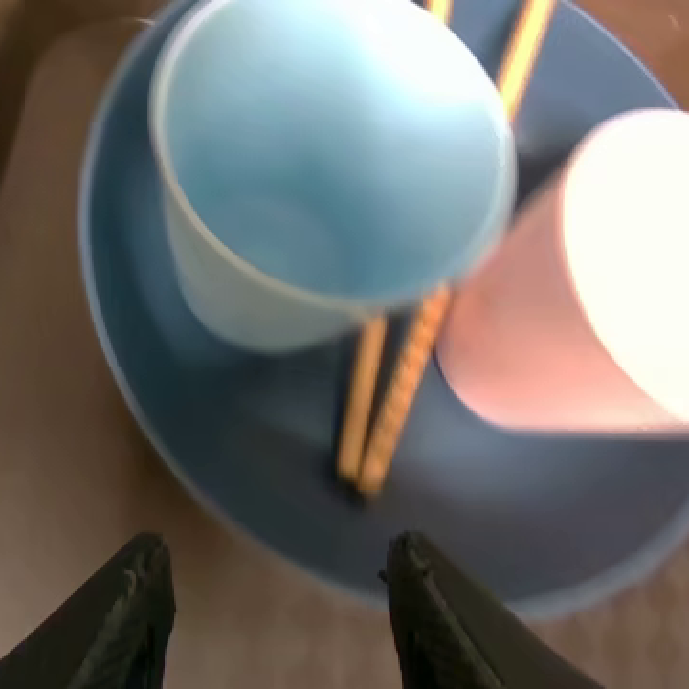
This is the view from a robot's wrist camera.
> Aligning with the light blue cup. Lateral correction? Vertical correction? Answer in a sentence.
To line the gripper up with the light blue cup, it should move 9 mm right and 10 mm up.
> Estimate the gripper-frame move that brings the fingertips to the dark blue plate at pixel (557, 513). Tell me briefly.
Move 83 mm right, 51 mm down and 70 mm forward.
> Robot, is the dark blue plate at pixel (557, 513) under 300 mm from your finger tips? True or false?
true
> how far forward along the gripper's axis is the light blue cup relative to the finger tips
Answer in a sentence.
In the gripper's forward direction, the gap from the tips to the light blue cup measures 118 mm.
